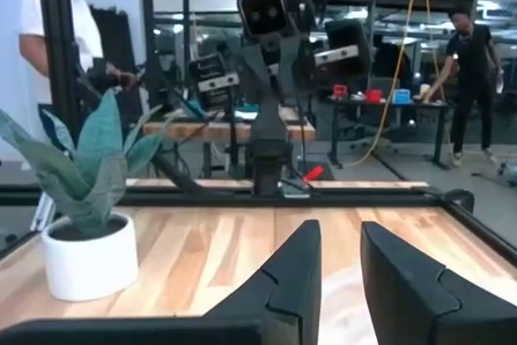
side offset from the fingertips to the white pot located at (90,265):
26.5 cm left
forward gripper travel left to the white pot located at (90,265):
26.2 cm
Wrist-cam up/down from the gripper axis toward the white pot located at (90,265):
Down
